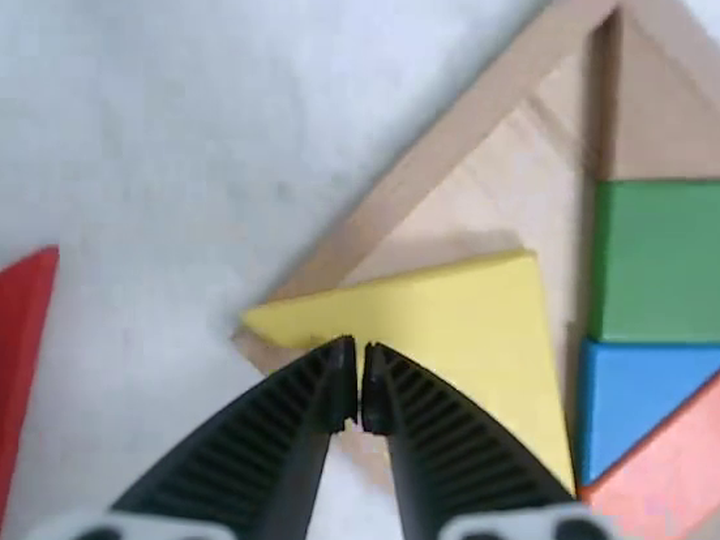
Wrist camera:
How much distance separates the camera from the tray at [478, 101]?
(A) 20.8 centimetres (B) 12.9 centimetres (C) 8.0 centimetres (D) 5.0 centimetres
(B) 12.9 centimetres
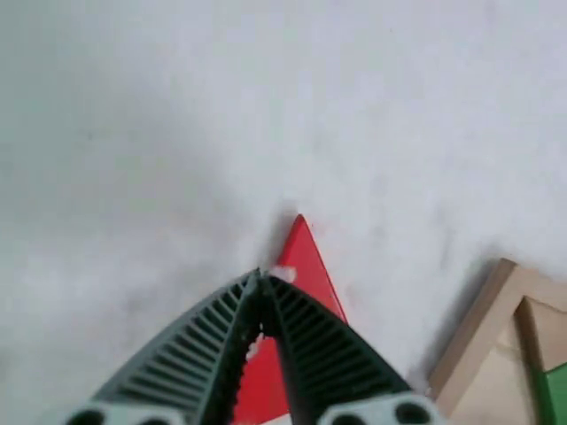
How much distance separates the camera from pixel [271, 239]?
(A) 56.5 centimetres (B) 28.2 centimetres (C) 14.0 centimetres
(C) 14.0 centimetres
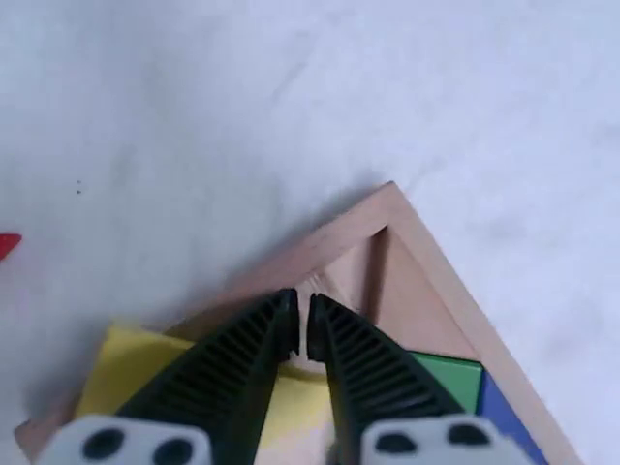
How much distance separates the camera from the yellow triangle at [121, 374]?
(A) 35.2 centimetres (B) 10.7 centimetres (C) 19.4 centimetres (D) 63.9 centimetres
(B) 10.7 centimetres
